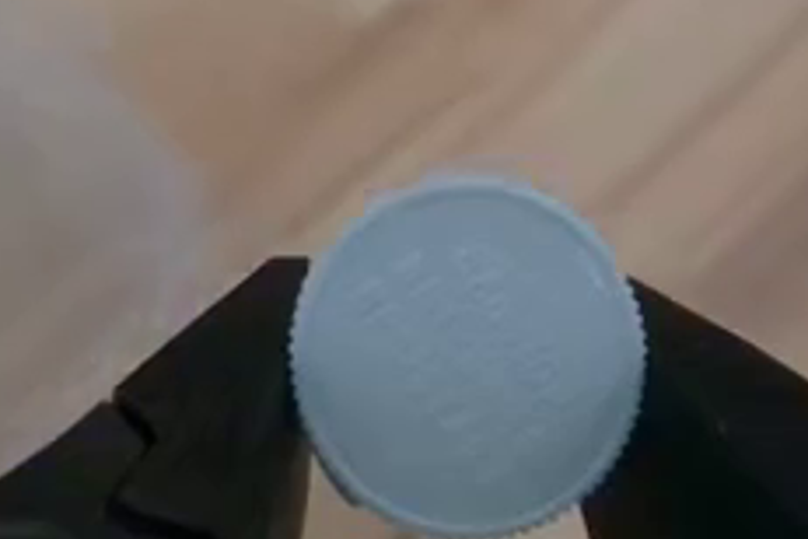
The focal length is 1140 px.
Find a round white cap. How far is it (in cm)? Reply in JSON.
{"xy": [463, 334], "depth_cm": 8.7}
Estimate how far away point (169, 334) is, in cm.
23.5
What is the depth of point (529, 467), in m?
0.086
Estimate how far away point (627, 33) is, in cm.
26.6
